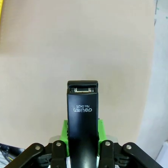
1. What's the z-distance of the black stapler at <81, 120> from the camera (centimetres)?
11.1cm
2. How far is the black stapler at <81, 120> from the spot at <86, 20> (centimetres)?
31.4cm
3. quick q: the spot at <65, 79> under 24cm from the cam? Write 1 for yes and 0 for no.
0
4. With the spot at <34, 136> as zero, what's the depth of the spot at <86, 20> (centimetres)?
-7.1cm
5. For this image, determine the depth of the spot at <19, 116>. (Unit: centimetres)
40.3cm
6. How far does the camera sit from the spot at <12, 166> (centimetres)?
7.1cm
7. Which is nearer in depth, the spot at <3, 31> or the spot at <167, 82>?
The spot at <3, 31>
